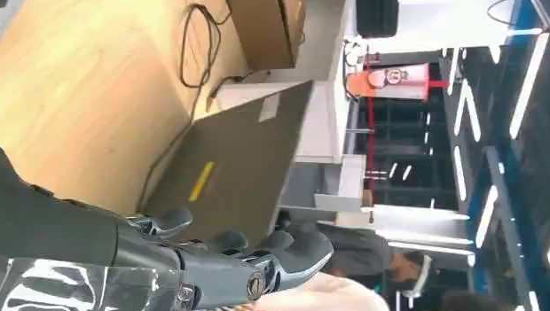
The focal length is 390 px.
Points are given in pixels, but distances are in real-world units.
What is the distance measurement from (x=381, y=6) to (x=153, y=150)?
0.842 m

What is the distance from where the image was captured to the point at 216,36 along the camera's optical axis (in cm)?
80.3

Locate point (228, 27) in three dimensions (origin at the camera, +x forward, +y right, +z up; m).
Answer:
(0.864, -0.108, 0.295)

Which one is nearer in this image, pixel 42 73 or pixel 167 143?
pixel 42 73

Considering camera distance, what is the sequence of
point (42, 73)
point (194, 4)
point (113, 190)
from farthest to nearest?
1. point (194, 4)
2. point (113, 190)
3. point (42, 73)

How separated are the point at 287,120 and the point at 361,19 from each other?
75.8 cm

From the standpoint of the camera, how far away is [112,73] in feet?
1.592

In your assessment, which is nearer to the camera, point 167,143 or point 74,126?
point 74,126

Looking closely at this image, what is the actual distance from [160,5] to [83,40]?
0.644ft

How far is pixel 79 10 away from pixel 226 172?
0.890 ft

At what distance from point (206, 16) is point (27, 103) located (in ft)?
1.520

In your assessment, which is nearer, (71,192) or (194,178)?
(71,192)

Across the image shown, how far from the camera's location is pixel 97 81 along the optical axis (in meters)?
0.458

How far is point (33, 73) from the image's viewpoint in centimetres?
36.6

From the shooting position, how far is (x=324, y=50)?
114.7cm

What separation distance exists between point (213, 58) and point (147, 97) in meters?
0.260

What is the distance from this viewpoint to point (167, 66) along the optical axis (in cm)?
62.1

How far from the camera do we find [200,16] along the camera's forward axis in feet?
2.406

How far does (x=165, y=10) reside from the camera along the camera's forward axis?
0.612 m

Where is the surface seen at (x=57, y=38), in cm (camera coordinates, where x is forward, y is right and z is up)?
(39.5, -23.9, 12.9)

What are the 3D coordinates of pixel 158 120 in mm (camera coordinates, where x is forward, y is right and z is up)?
(598, -188, 56)

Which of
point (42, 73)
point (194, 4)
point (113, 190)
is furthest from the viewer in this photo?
point (194, 4)

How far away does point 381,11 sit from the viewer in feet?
3.698
